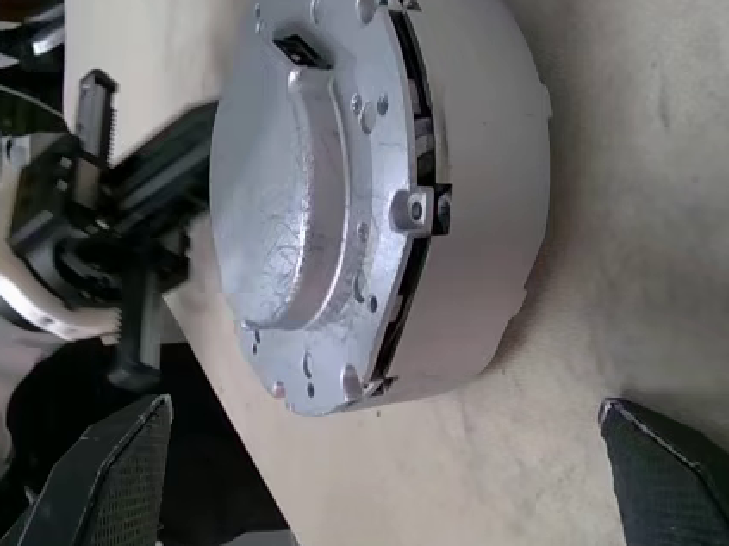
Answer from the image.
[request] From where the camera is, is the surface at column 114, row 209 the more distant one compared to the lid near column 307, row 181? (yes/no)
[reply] yes
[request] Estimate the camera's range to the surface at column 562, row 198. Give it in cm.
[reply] ~11cm
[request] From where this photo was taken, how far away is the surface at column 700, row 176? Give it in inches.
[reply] ~4in
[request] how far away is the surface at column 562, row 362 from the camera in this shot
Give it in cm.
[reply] ~12cm
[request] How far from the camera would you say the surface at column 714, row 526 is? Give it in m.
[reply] ~0.07m
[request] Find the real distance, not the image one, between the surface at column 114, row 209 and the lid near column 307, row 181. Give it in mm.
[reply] ~127mm
